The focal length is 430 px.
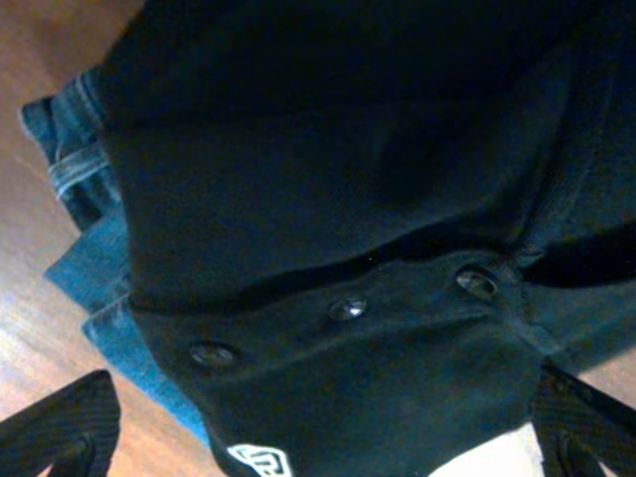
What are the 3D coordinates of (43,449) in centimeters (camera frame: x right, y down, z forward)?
(-4.6, 3.5, 7.2)

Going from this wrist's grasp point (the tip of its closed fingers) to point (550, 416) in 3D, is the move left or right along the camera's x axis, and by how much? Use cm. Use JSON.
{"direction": "right", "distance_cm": 4.7}

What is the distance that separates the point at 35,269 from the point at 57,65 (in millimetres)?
124

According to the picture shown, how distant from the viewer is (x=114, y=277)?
204 millimetres

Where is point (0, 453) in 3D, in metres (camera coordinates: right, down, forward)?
(-0.046, 0.031, 0.063)

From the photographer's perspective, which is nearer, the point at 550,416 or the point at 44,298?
the point at 550,416

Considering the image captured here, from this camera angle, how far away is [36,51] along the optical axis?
0.743 feet

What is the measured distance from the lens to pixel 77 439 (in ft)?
0.266

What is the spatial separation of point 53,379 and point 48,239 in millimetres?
103

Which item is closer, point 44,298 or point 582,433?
point 582,433

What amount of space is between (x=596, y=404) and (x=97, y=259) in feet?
0.655

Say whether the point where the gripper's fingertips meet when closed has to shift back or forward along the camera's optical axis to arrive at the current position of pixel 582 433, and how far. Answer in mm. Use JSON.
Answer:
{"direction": "back", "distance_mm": 19}

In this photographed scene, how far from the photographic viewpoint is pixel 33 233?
26.1 cm

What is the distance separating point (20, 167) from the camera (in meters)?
0.248

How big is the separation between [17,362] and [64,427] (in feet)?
0.885

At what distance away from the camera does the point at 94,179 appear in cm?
20.4

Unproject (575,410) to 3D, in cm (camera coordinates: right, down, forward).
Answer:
(4.8, 3.2, 7.8)

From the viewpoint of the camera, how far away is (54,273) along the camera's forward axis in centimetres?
20.3

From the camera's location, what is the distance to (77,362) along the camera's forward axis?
29.1cm

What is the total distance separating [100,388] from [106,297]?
0.423 ft

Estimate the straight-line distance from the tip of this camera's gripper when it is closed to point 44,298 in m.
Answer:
0.251

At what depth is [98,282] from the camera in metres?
0.204
